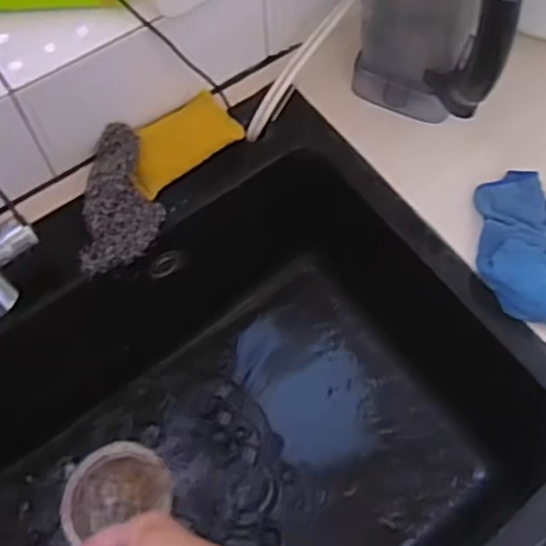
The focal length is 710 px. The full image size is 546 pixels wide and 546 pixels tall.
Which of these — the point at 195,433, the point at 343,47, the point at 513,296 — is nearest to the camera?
the point at 513,296

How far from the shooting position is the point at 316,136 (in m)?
0.716

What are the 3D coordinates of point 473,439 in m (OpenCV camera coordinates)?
(0.205, 0.161, 0.759)

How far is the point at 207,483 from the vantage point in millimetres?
791

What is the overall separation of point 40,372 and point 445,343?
417 mm

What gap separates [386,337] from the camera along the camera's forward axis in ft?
2.686

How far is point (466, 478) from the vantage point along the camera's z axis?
0.747 metres

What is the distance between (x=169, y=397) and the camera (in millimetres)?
830

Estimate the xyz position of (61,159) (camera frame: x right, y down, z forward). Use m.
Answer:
(-0.201, -0.112, 0.689)

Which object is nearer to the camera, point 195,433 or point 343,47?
point 343,47

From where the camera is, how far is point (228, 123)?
2.374 ft

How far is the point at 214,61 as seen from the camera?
702mm

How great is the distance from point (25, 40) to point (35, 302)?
26.7 cm

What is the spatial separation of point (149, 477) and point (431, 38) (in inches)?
20.59

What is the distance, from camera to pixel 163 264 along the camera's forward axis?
2.372ft

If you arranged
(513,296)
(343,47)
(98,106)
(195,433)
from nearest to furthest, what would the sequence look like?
(513,296)
(98,106)
(343,47)
(195,433)

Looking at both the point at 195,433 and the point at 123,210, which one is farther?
the point at 195,433

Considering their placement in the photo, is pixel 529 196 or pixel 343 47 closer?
pixel 529 196

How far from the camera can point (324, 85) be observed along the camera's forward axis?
745 millimetres

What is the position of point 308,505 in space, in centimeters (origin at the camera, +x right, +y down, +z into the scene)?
(3.9, 22.4, 77.7)

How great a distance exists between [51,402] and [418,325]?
39.3cm

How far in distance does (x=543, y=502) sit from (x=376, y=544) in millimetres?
213

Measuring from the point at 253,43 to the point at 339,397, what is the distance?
1.283ft
